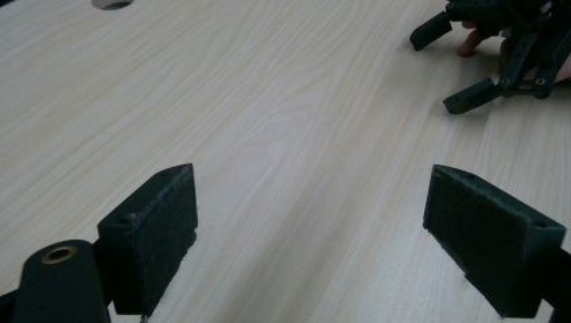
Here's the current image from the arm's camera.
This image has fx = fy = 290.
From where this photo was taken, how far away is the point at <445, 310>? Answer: It's about 19.0 centimetres away.
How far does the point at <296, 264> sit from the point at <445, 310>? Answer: roughly 10.1 centimetres
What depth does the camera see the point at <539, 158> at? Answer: Estimated at 25.8 centimetres.
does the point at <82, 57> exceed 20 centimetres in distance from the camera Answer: Yes
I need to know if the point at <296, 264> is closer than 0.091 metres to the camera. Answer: No
